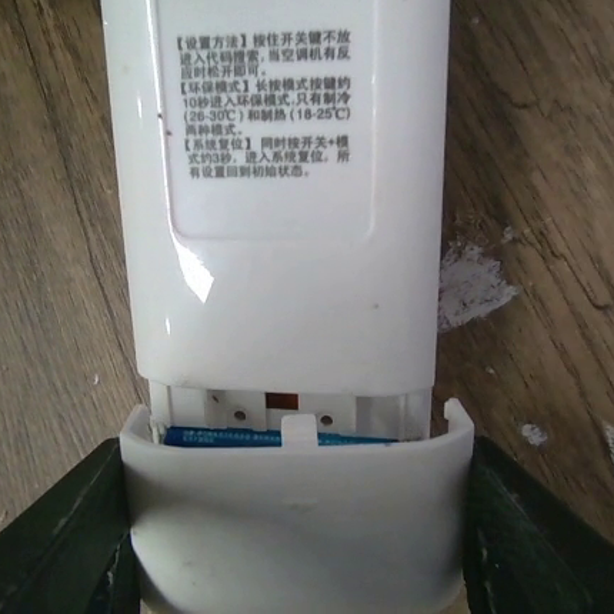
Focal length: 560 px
Question: Left or right of the gripper: the blue battery?
Answer: left

Question: Robot, how far forward along the tool axis is the printed label from your fingertips?
Answer: 1.4 centimetres

Question: What side-to-side motion aligns the claw with the white battery cover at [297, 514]?
Answer: left by 0.4 centimetres

